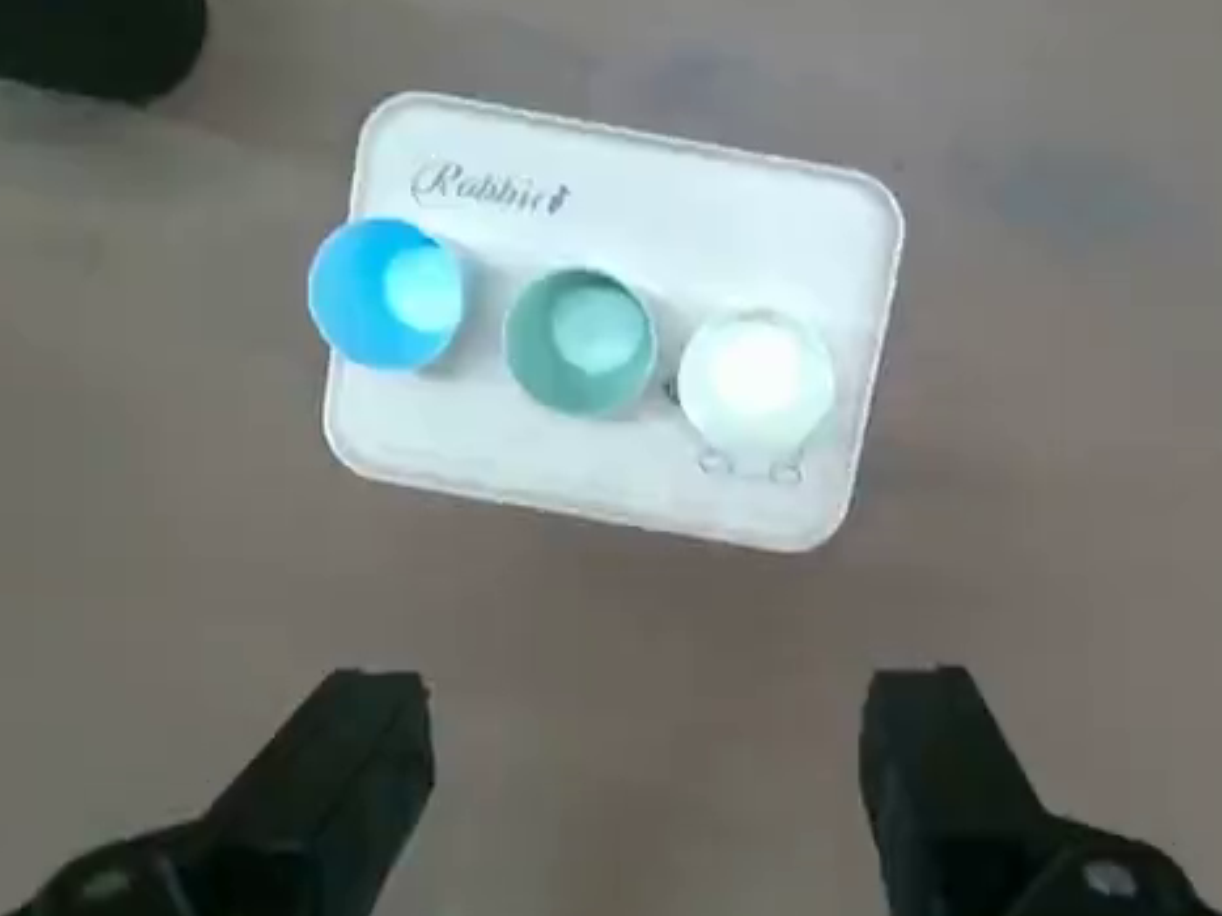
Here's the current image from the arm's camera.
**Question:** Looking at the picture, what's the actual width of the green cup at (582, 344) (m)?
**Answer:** 0.081 metres.

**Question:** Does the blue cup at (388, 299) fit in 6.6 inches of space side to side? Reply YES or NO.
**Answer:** YES.

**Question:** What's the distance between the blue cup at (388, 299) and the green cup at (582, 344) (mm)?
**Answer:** 104 millimetres.

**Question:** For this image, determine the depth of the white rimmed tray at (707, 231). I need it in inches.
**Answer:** 22.6 inches.

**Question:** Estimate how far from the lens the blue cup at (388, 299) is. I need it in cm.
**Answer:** 52.2 centimetres.

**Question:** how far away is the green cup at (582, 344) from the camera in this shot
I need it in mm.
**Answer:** 558 millimetres.

